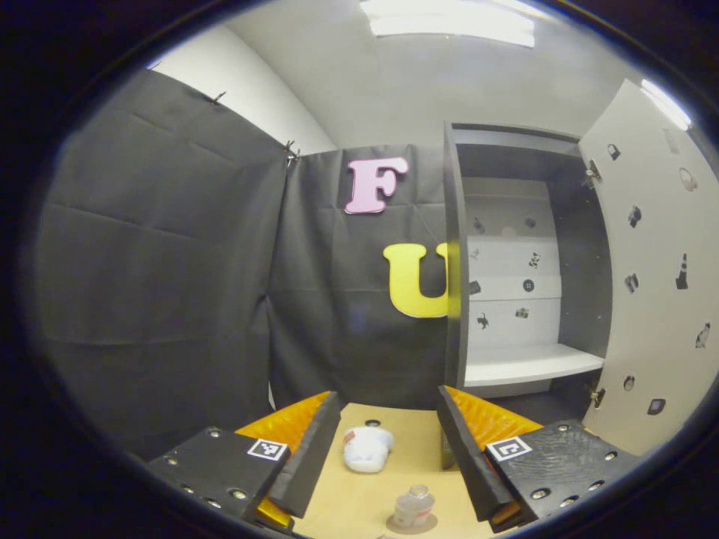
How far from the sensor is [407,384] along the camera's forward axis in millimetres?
844

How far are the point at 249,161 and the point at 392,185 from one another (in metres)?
0.75

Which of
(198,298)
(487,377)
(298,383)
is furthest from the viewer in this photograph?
(298,383)

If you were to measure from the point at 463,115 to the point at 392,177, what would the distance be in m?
2.09

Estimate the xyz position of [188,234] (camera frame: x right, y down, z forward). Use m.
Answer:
(-0.655, -0.149, 0.734)

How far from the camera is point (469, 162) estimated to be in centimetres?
60.6

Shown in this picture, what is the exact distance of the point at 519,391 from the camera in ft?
1.81

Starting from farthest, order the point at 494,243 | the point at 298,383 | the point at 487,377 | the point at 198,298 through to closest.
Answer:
the point at 298,383, the point at 198,298, the point at 494,243, the point at 487,377

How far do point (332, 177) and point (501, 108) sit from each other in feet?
7.54

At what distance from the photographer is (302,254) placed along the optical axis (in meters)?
1.04

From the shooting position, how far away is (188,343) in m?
0.67

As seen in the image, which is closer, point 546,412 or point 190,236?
point 546,412

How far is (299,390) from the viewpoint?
37.44 inches

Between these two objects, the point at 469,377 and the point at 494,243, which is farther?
the point at 494,243

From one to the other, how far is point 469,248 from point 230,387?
3.564ft

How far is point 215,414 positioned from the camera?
25.99 inches

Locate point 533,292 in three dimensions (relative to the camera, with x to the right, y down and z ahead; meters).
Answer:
(0.532, 0.079, 0.595)

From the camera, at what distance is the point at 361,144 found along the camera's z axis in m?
3.05

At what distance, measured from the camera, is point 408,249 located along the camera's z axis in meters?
0.94

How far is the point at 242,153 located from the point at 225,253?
0.59 m

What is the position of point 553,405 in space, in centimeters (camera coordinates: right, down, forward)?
(56.9, 47.4, 43.1)

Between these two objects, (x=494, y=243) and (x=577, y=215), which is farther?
(x=494, y=243)

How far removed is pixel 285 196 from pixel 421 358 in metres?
1.07
